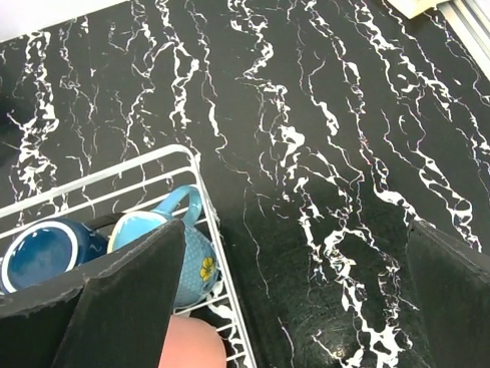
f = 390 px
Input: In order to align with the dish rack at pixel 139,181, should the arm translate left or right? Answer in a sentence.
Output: The side of the gripper that the dish rack at pixel 139,181 is on is the left.
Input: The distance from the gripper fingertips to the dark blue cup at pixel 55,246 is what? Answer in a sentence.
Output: The straight-line distance between the gripper tips and the dark blue cup at pixel 55,246 is 0.300 metres.
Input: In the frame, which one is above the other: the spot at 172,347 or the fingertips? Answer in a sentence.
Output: In the frame, the fingertips are above the spot at 172,347.
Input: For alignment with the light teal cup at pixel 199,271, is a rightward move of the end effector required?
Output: No.
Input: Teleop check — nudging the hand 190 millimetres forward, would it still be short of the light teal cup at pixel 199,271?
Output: No.
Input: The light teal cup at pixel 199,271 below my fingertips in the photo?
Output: Yes.
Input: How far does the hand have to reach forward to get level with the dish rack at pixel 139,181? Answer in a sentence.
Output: The approach-axis offset between the TCP and the dish rack at pixel 139,181 is 0.235 metres.
